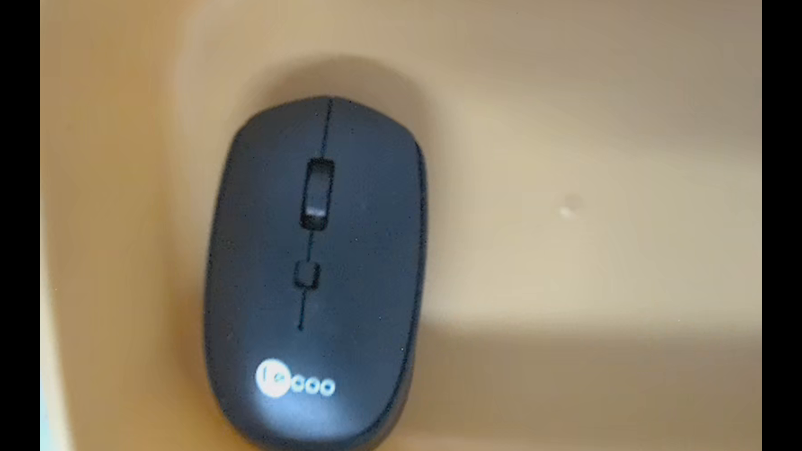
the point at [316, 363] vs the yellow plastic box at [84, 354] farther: point at [316, 363]
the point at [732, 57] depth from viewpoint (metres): 0.168
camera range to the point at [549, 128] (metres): 0.171
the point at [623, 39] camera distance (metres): 0.167
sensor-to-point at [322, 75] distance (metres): 0.168
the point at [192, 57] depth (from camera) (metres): 0.166
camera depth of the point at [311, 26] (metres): 0.165
